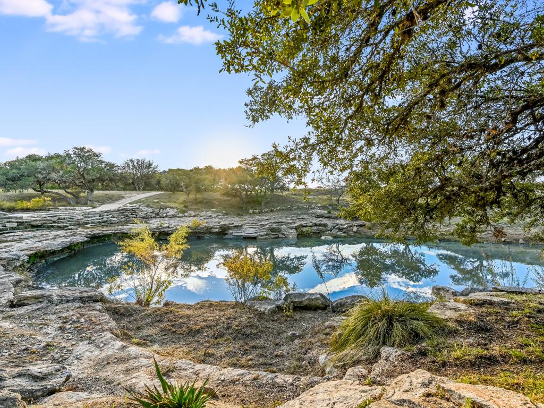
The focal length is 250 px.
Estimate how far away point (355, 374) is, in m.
2.758
